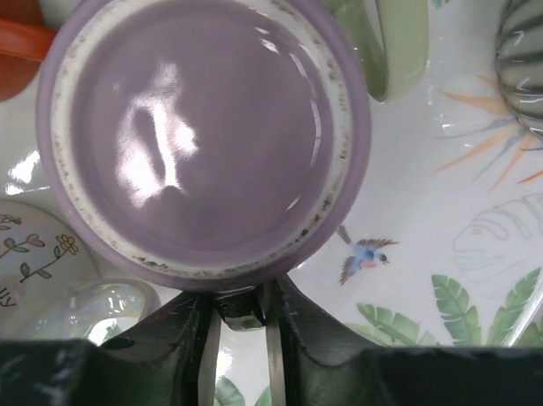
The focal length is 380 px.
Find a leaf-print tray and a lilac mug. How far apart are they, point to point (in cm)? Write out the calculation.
Leaf-print tray: at (473, 256), depth ≈ 18.8 cm
Lilac mug: at (205, 115), depth ≈ 9.3 cm
Offset across the image ≈ 12.8 cm
Depth offset = 18.8 − 9.3 = 9.5 cm
Straight-line distance = √(offset across the image² + depth offset²) = √(12.8² + 9.5²) = 15.9 cm
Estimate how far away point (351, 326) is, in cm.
19.8
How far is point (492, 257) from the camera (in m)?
0.188
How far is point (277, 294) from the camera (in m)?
0.105
